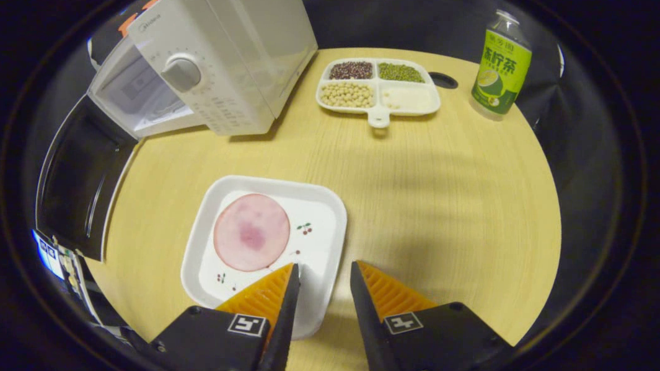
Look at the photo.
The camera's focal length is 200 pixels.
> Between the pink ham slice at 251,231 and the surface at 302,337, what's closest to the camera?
the surface at 302,337
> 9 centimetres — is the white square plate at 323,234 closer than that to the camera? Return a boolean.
false
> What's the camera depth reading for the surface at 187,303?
13.5 centimetres
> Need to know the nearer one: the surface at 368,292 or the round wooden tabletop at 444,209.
the surface at 368,292
